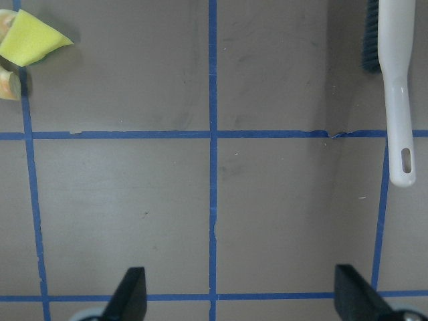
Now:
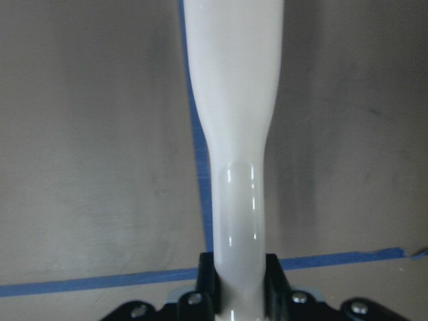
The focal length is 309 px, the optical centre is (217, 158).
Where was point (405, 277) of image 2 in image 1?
[328, 150]
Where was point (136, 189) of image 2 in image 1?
[173, 79]
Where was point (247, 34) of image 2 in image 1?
out of view
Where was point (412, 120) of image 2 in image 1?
[334, 51]
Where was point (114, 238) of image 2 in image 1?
[157, 107]
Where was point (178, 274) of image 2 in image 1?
[192, 134]
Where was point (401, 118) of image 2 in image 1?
[327, 49]
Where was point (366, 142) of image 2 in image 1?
[306, 62]
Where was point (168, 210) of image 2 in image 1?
[189, 93]
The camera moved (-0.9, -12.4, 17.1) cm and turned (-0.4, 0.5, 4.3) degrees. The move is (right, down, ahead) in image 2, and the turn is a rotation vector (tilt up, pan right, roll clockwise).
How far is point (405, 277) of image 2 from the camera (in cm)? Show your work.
Same point in image 1: (328, 150)
Lens distortion: small
Corrected for the turn = (328, 150) rotated by (0.4, -0.5, -4.3) degrees = (324, 140)
Shift in y = 140 - 277 = -137 px
Pixels from centre = 140 - 158 = -18 px
Depth = (focal length × move down - pixels from centre × move ahead) / shift = (309 × (-12.4) - (-18) × 17.1) / (-137) = (-3831.6 - (-307.8)) / (-137) = -3523.8 / (-137) = 25.7 cm
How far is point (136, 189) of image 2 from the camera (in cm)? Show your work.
Same point in image 1: (173, 79)
Lens distortion: small
Corrected for the turn = (173, 79) rotated by (0.4, -0.5, -4.3) degrees = (164, 80)
Shift in y = 80 - 189 = -109 px
Pixels from centre = 80 - 158 = -78 px
Depth = (focal length × move down - pixels from centre × move ahead) / shift = (309 × (-12.4) - (-78) × 17.1) / (-109) = (-3831.6 - (-1333.8)) / (-109) = -2497.8 / (-109) = 22.9 cm
